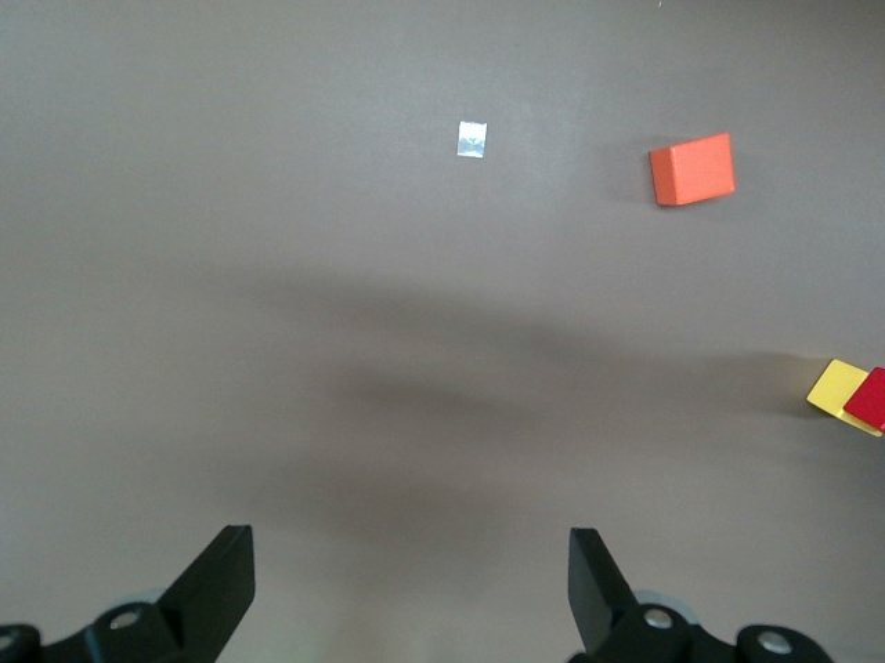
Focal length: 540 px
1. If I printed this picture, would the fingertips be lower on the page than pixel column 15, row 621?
No.
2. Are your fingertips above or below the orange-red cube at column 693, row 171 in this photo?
Below.
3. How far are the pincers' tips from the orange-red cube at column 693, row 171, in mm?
Approximately 410 mm.
